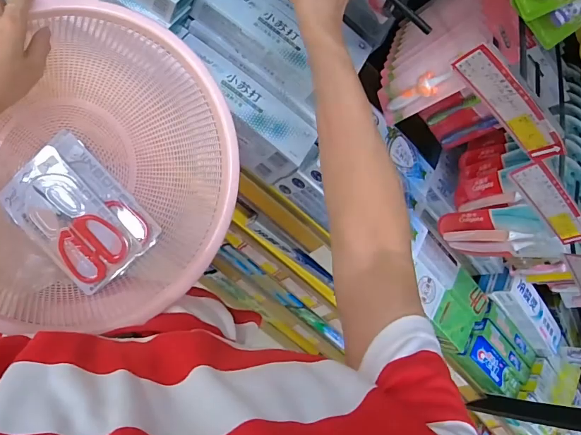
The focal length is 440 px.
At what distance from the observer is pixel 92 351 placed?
25.9cm

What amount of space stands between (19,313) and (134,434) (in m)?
0.22

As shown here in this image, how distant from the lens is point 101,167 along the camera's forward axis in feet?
1.39

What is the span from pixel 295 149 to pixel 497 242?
280mm

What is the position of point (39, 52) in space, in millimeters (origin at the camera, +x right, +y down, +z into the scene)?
(-190, -141, 290)

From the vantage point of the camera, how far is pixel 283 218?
26.11 inches

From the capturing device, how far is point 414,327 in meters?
0.29

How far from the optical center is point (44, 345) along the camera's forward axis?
0.24 metres

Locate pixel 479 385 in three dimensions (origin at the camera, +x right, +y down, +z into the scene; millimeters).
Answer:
(391, 300, 748)

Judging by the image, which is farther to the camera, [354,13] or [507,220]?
[354,13]

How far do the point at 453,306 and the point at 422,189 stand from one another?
20.7cm

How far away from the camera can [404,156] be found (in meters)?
0.63

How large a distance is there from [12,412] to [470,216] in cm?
51.4

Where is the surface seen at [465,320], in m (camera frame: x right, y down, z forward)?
(0.317, 0.165, 0.705)

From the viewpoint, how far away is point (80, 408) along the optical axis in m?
0.21

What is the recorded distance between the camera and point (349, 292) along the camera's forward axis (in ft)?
1.20

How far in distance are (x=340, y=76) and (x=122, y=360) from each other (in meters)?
0.28

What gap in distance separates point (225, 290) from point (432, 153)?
75.0 centimetres

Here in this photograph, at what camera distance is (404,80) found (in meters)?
0.48
